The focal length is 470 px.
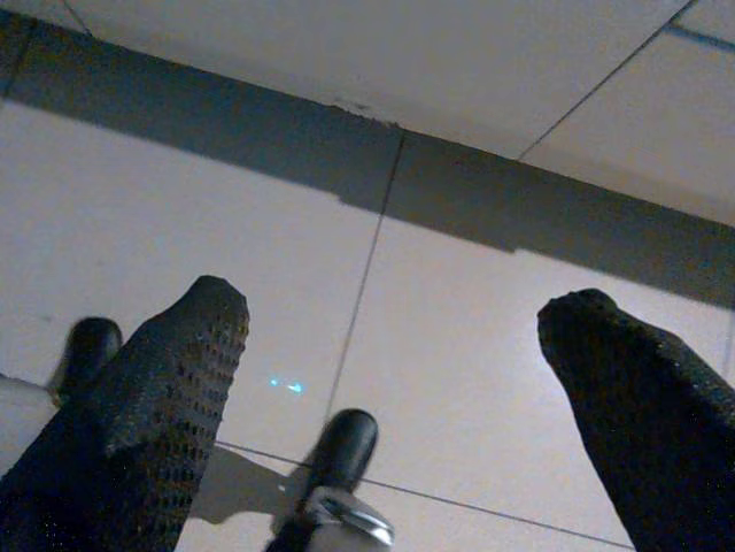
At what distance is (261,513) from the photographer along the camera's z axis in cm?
58.9

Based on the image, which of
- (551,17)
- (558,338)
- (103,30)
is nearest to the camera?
(558,338)

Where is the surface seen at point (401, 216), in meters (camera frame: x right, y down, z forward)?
(0.049, -0.076, 0.664)

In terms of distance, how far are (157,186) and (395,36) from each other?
0.399 meters

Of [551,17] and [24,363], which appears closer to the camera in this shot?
[551,17]

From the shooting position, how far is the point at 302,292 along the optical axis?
639mm

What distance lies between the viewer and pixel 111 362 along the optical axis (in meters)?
0.066

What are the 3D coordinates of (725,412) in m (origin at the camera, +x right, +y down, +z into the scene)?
(0.047, 0.019, 0.059)

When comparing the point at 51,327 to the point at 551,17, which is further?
the point at 51,327

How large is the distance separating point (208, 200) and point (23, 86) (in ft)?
1.012

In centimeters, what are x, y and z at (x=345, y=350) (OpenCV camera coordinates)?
(-3.0, 11.0, 63.0)

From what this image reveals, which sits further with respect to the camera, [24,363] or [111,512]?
[24,363]

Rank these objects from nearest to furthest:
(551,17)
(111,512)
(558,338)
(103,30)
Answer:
(111,512) < (558,338) < (551,17) < (103,30)

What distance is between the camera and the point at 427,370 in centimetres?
63.2

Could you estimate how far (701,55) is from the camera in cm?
35.9

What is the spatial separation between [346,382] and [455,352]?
6.15 inches

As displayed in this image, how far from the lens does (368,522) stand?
0.989ft

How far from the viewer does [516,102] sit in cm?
48.0

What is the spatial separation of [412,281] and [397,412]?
0.180 m

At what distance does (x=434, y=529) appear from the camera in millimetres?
600

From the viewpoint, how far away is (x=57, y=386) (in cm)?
59.3

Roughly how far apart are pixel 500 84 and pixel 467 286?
0.288 metres

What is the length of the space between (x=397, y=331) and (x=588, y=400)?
0.558 m
